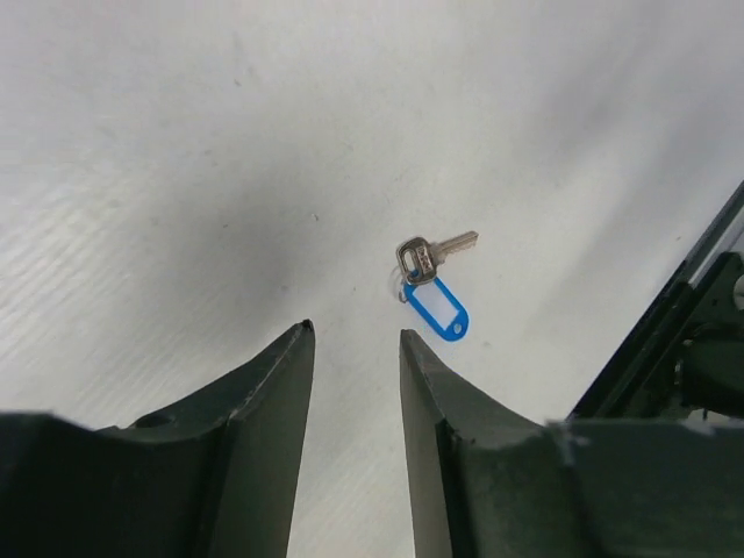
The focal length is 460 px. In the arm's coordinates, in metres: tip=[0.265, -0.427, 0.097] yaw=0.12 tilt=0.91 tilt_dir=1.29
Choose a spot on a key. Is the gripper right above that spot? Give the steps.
Key: pixel (424, 255)
Where the gripper would land: (286, 307)
Gap right in the picture ≈ 0.076 m
Gap up in the picture ≈ 0.025 m
Picture right, in the arm's axes = (cos(yaw), sin(yaw)) = (cos(0.12), sin(0.12)) = (0.993, 0.120)
Picture up, in the arm's axes = (-sin(yaw), cos(yaw)) = (-0.120, 0.993)
Move = gap right × picture right + gap up × picture up = 0.076 × (0.993, 0.120) + 0.025 × (-0.120, 0.993) = (0.072, 0.034) m
Target = tip + move = (0.265, -0.427) + (0.072, 0.034) = (0.337, -0.393) m
Distance to move = √(0.072² + 0.034²) = 0.080 m
Lined up (within 0.02 m)? 0.080 ≥ 0.02, so no
